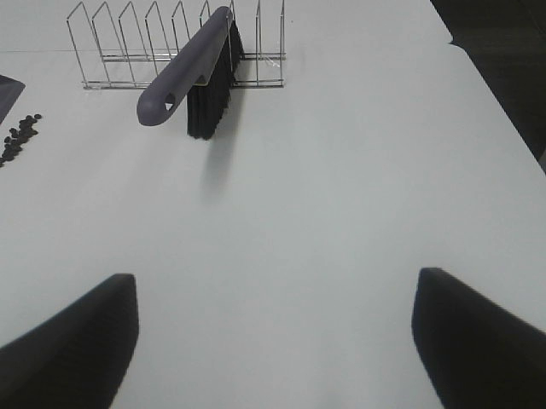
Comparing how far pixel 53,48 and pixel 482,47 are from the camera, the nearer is pixel 53,48.
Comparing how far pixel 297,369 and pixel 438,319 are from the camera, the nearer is pixel 438,319.
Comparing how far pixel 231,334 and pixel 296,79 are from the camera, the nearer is pixel 231,334.
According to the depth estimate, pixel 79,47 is 72.2 centimeters from the camera.
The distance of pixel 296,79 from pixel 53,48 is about 41.6 centimeters.
